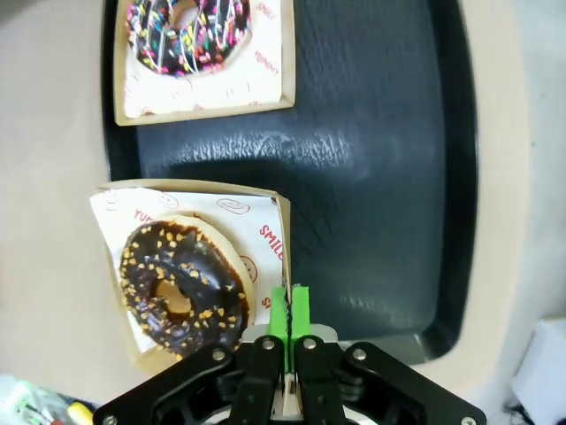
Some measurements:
Roughly how far is the sprinkled chocolate donut at column 188, row 31 from the paper-lined box at column 264, row 232 in the actual scene (centimetres)? Number only.
14.5

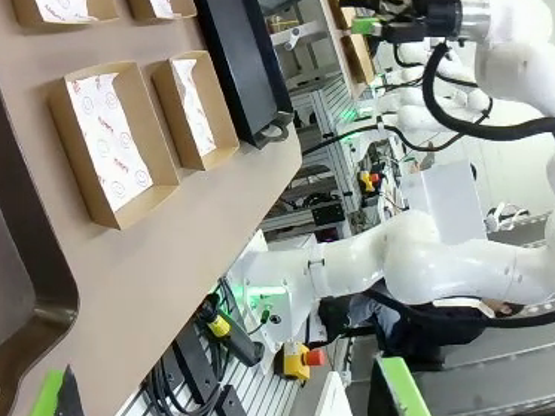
Roughly how far is the spot at pixel column 142, row 317 from the spot at pixel column 292, row 43 in the actual scene (centimetres)? Number only.
245.9

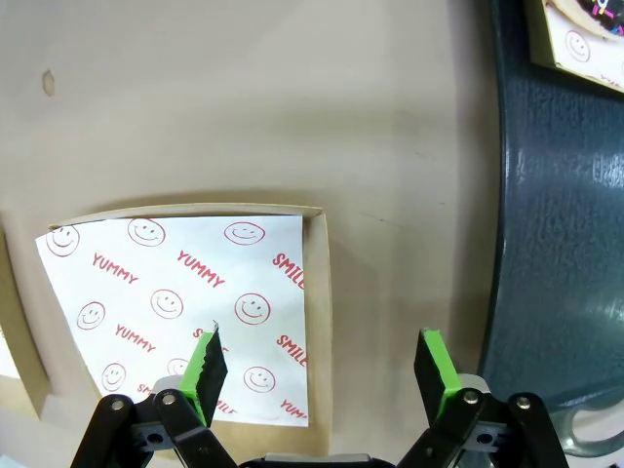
Roughly how far is the spot at pixel column 546, row 22 from the empty lined box at column 185, row 292 in the actual scene (centimetres)? Number only.
20.5

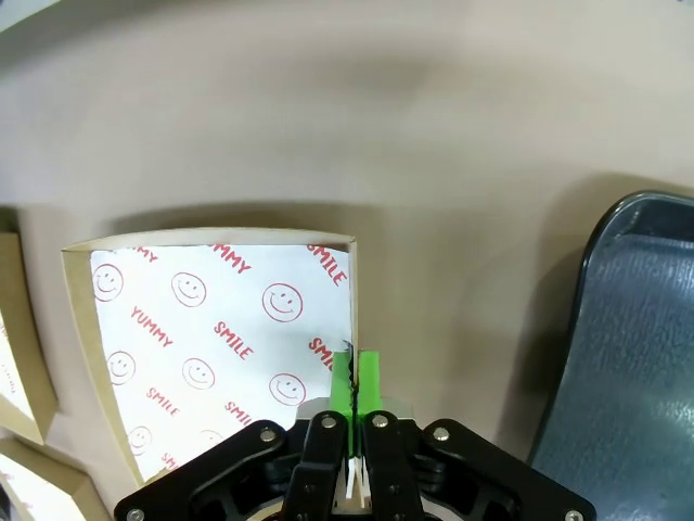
Roughly how far is the spot at pixel column 33, row 276 from the spot at pixel column 420, row 131 in the actual scene (centimetres)? Number only.
22.6

